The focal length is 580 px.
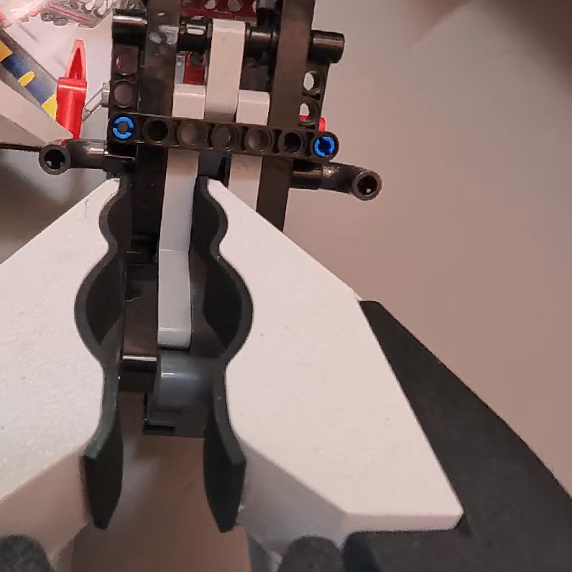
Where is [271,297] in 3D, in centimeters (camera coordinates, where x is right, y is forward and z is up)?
(-0.4, 9.6, -0.1)

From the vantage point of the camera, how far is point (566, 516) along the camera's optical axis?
7.4cm

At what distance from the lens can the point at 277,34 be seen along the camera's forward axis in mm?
139

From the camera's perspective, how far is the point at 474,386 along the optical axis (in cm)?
24.0

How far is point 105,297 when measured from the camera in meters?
0.10

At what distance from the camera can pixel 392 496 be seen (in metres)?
0.07

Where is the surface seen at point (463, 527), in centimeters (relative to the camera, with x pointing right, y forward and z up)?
(1.8, 7.1, -2.6)

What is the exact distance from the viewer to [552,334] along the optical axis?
0.25 meters

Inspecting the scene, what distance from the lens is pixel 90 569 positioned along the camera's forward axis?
0.652ft

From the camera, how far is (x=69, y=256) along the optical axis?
0.317ft

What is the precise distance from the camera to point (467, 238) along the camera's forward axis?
240mm
